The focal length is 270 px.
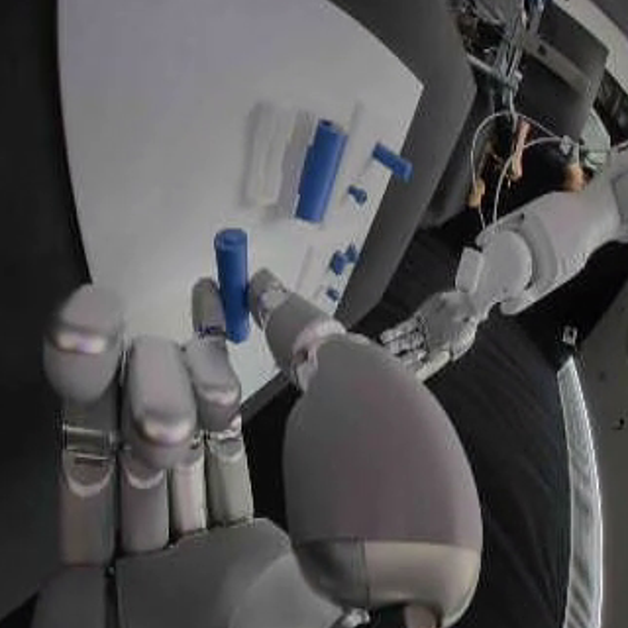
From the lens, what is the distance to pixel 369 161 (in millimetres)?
289

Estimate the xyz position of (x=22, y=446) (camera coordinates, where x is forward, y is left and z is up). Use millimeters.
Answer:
(92, 193, -64)

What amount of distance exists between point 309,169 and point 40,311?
0.18 metres

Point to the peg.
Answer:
[232,283]

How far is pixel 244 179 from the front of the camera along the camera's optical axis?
168 millimetres

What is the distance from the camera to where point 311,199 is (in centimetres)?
19.3

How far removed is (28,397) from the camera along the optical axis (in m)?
0.09

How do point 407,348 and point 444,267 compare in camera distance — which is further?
point 444,267

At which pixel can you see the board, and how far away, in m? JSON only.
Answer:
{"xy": [179, 97], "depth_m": 0.105}

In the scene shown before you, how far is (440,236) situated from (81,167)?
108.19 inches

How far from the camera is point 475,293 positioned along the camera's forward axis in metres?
0.37

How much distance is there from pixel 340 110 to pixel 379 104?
69 mm

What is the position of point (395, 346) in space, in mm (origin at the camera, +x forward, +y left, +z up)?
(382, -120, -35)

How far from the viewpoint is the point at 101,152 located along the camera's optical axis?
85mm

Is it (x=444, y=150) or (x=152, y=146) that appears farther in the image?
(x=444, y=150)

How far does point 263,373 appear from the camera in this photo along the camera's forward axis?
37.1cm

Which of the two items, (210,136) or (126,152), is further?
(210,136)

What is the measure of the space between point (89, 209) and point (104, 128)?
0.03 m

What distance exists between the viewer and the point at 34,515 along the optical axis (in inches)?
4.35
